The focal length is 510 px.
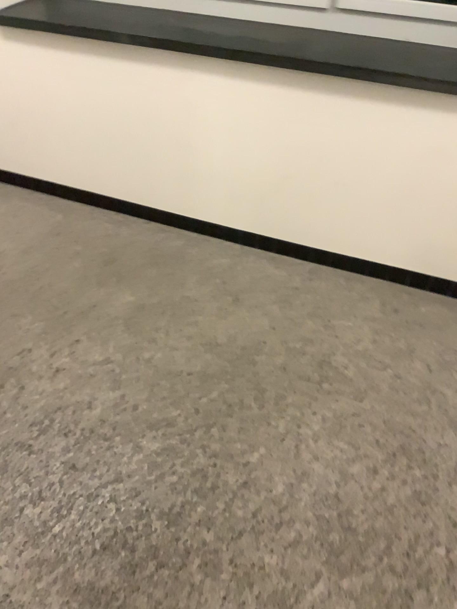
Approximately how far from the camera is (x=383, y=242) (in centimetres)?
243

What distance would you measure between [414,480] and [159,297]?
1386 mm

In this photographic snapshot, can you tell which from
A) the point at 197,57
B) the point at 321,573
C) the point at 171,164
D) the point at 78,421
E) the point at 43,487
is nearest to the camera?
the point at 321,573

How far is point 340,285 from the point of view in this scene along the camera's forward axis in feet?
8.45

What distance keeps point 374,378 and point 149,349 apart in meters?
0.97

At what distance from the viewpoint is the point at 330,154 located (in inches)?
88.6

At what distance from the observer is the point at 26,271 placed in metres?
2.64

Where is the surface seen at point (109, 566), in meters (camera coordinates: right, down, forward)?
(-0.37, 0.83, 1.58)

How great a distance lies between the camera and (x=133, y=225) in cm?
293

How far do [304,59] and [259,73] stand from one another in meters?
0.21

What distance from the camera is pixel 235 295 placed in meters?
2.53

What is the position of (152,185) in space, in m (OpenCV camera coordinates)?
(-0.41, -0.61, 2.75)

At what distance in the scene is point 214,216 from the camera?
8.90ft

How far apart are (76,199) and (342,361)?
1.91m

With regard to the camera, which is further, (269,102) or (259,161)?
(259,161)

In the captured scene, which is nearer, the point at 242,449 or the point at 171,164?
the point at 242,449

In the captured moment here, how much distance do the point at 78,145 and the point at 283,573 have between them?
2.29 meters

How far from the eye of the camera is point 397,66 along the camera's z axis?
212cm

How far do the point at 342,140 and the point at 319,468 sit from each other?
1355 millimetres

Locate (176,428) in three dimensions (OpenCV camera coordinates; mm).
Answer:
(-198, 501, 1950)

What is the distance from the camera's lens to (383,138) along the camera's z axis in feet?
6.95

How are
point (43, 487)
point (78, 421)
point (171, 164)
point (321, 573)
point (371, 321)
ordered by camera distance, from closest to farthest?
point (321, 573) → point (43, 487) → point (78, 421) → point (371, 321) → point (171, 164)

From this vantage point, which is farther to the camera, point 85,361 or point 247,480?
point 85,361
